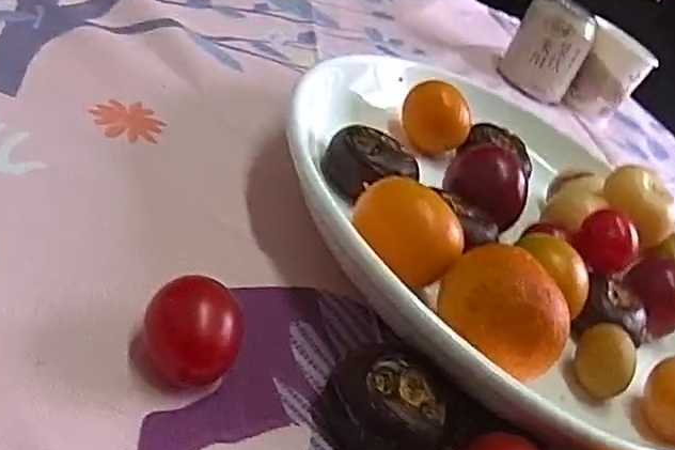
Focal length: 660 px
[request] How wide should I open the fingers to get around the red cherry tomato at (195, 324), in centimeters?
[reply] around 2.7 centimeters
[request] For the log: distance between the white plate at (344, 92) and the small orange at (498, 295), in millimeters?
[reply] around 152 millimeters
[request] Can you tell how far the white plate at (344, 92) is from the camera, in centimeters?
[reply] around 30.4 centimeters
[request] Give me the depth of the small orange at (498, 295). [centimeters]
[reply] around 19.3 centimeters
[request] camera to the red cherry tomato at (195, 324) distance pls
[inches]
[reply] around 6.9 inches
